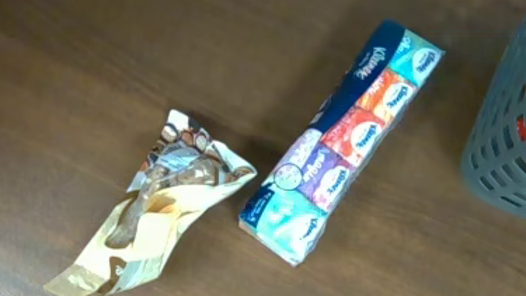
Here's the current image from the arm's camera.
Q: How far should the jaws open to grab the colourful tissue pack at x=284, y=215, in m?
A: about 0.066 m
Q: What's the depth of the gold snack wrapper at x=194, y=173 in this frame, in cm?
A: about 43.2 cm
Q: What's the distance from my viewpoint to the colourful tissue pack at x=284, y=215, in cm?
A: about 41.9 cm
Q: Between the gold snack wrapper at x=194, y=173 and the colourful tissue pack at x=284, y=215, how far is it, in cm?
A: about 9.4 cm
